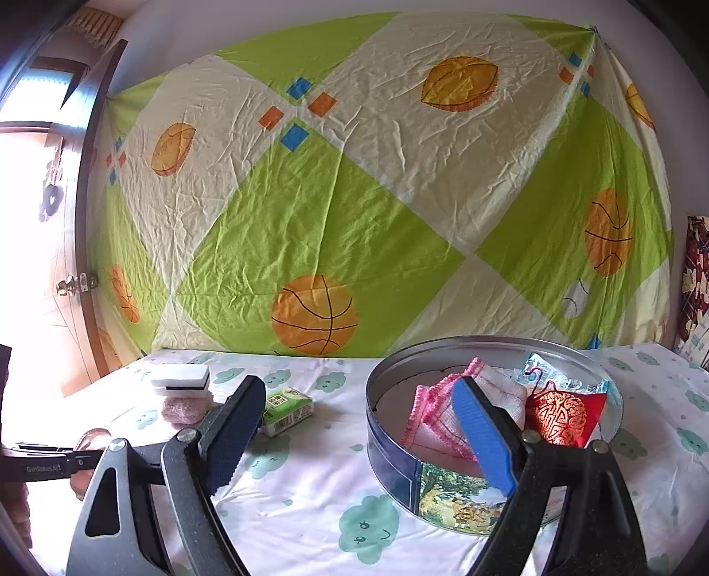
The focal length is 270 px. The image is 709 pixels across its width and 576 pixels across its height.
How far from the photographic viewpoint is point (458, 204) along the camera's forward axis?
1.183ft

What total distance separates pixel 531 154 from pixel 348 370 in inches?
18.28

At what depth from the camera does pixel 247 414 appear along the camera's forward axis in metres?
0.09

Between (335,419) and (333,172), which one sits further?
(333,172)

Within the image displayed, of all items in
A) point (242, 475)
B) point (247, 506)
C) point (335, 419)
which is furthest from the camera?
point (335, 419)

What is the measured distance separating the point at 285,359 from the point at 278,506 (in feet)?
1.06

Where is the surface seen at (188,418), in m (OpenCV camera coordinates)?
(-0.211, 0.142, 0.270)

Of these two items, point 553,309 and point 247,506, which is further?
point 553,309

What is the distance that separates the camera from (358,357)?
473 millimetres

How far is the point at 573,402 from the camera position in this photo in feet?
0.56

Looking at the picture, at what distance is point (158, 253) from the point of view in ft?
1.51

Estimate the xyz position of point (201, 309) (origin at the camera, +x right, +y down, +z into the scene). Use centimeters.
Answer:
(-30.7, 0.9, 47.3)

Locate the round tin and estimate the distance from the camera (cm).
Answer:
(399, 461), 16.2 cm

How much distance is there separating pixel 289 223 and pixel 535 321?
0.44m

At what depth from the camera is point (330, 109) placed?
0.35 meters

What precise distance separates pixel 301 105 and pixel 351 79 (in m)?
0.09

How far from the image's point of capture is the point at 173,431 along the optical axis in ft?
0.85

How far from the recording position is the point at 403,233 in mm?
380
